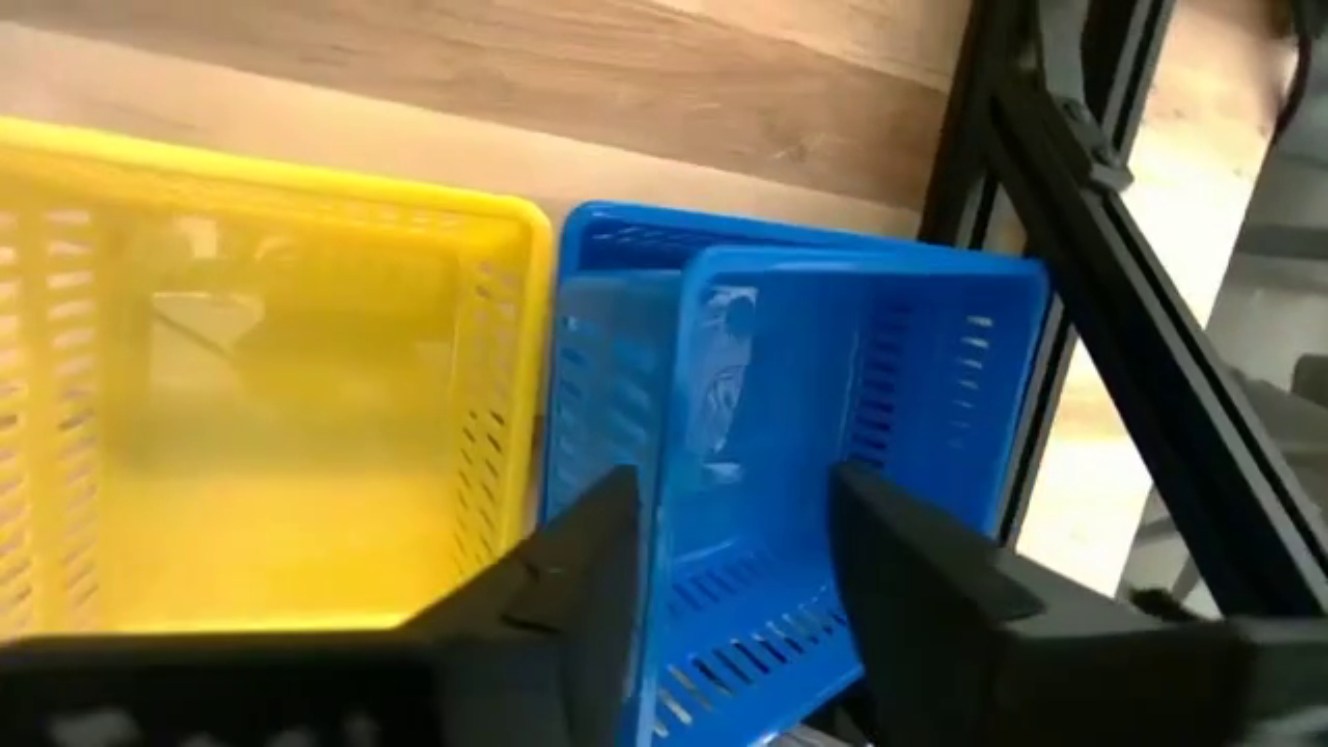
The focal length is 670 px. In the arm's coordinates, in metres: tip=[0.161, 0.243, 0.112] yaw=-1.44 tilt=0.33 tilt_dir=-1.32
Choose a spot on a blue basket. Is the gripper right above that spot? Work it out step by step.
Blue basket: pixel (831, 499)
Spot straight below the gripper: (587, 315)
Error right in the picture: about 0.009 m
Error up in the picture: about 0.002 m
Picture right, in the arm's axes = (cos(yaw), sin(yaw)) = (cos(-1.44), sin(-1.44)) = (0.130, -0.991)
Picture up, in the arm's axes = (-sin(yaw), cos(yaw)) = (0.991, 0.130)
Move = error right * picture right + error up * picture up = 0.009 * (0.130, -0.991) + 0.002 * (0.991, 0.130) = (0.003, -0.009) m
Goal = tip + move = (0.161, 0.243) + (0.003, -0.009) = (0.164, 0.234) m
Distance to move = sqrt(0.003^2 + (-0.009)^2) = 0.009 m
Lined up (within 0.02 m)? 0.009 < 0.02, so yes
